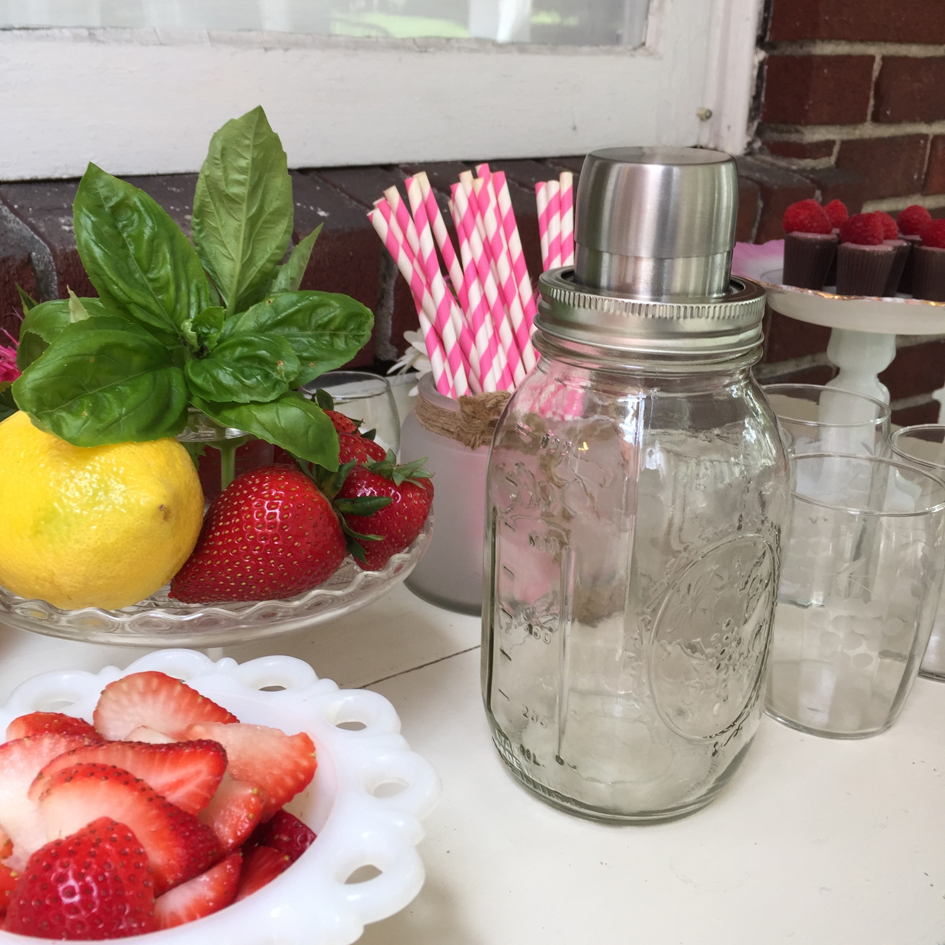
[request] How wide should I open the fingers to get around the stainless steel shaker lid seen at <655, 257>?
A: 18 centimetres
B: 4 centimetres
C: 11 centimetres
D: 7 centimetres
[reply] D
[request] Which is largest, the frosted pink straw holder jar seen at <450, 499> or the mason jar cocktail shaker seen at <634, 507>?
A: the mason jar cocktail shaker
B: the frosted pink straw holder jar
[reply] A
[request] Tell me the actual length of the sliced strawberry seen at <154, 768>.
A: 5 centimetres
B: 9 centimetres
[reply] A
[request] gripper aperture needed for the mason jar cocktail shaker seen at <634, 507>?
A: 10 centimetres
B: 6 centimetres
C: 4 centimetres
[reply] A
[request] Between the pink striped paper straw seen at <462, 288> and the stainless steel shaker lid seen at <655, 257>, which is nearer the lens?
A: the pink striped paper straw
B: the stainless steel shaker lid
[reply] B
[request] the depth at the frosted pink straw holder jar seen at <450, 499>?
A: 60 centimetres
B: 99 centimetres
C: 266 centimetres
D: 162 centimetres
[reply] A
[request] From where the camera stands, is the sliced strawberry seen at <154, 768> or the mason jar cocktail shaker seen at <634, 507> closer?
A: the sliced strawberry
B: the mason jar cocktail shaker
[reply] A
